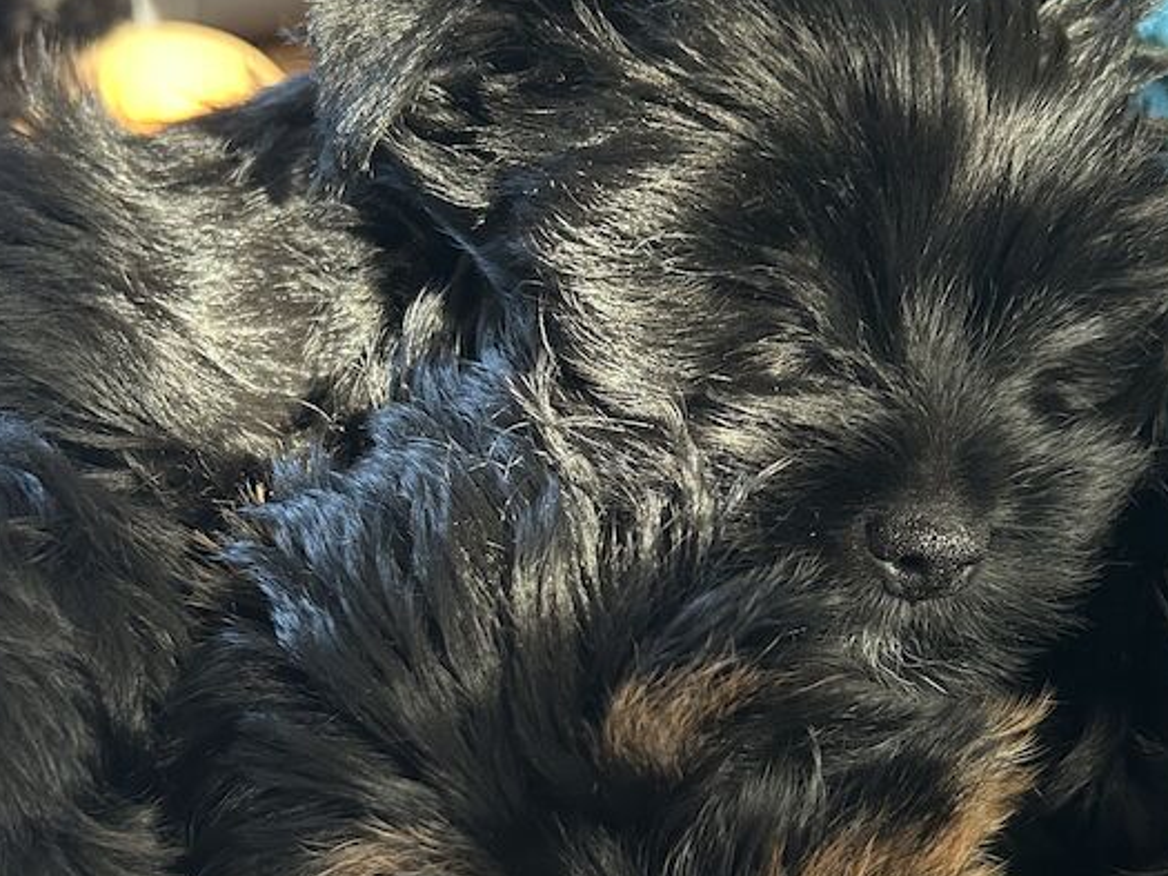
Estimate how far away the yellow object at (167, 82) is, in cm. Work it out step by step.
Edges: (93, 96), (257, 48)
Real size ~ 6.9 cm
Size in pixels = sqrt((257 - 93)**2 + (96 - 48)**2) = 171 px
Focal length ~ 1860 px
Distance = focal length * real size / size in pixels = 1860 * 6.9 / 171 = 75.1 cm
